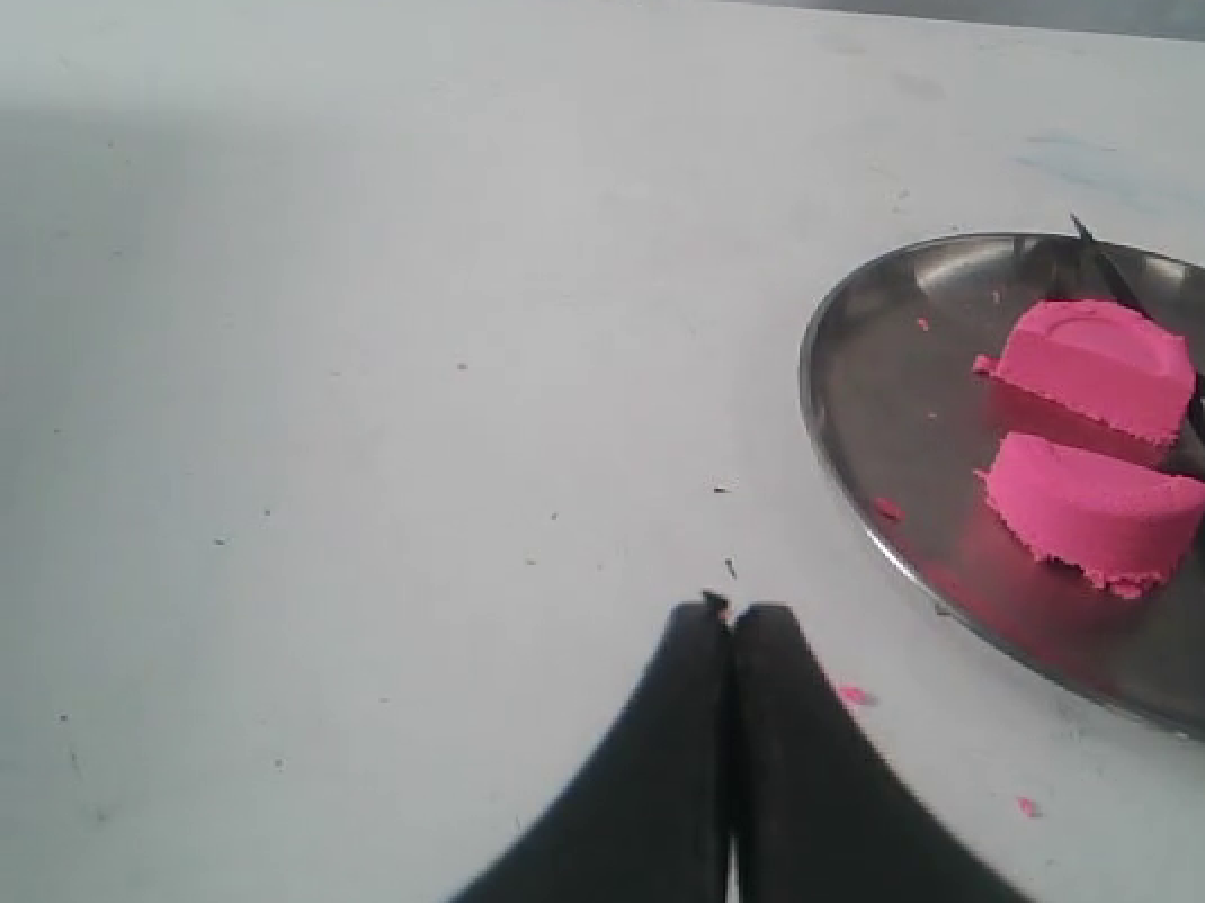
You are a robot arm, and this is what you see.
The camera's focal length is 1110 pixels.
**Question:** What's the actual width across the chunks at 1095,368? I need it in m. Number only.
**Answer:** 0.046

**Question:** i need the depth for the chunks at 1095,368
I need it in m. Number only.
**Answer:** 0.406

